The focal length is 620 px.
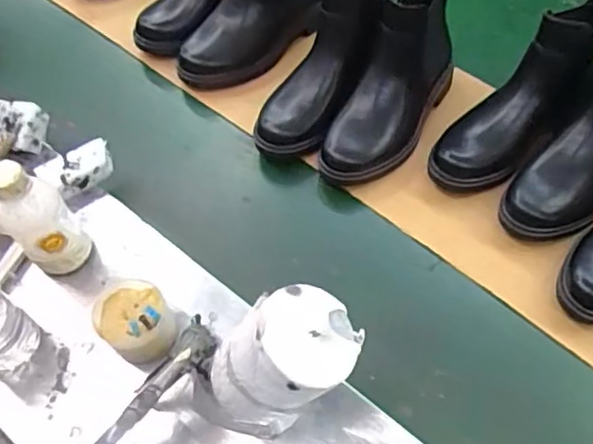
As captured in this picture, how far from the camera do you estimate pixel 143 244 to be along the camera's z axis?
67.6cm

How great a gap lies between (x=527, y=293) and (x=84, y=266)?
1.509 ft

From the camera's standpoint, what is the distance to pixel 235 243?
0.709m

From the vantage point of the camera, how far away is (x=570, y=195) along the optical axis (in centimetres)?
62.5

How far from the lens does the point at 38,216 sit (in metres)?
0.597

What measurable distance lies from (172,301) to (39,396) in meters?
0.146

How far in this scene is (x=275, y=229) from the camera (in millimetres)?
710

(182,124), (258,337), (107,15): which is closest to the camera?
(258,337)

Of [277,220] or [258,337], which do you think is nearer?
[258,337]

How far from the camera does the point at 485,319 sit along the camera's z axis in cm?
61.4

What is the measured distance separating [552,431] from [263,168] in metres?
0.438

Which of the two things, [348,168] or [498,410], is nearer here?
[498,410]

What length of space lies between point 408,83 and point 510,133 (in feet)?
0.443

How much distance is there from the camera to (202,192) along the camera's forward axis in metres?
0.762

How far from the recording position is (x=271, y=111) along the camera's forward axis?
736 mm

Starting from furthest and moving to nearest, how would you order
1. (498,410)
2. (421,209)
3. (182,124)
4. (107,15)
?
(107,15)
(182,124)
(421,209)
(498,410)

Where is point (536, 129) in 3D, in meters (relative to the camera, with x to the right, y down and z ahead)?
(0.259, -0.099, 0.653)

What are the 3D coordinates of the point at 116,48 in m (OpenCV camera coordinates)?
(-0.249, -0.242, 0.913)

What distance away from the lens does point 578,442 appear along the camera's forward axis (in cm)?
53.3

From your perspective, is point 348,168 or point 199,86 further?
point 199,86

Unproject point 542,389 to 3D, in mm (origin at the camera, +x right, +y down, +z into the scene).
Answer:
(235, 160, 565)

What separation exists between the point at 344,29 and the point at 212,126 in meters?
0.206

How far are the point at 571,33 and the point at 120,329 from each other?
53.7 centimetres
